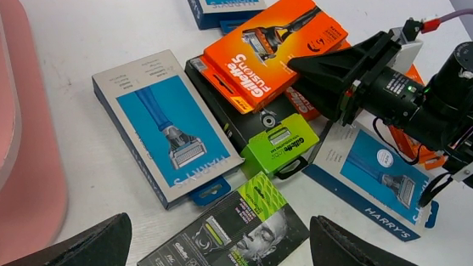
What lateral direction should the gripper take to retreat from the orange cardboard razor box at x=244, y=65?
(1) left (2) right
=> 1
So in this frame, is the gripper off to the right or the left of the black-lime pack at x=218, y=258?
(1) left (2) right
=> 2
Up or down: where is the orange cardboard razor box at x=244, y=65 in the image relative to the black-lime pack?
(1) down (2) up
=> 2
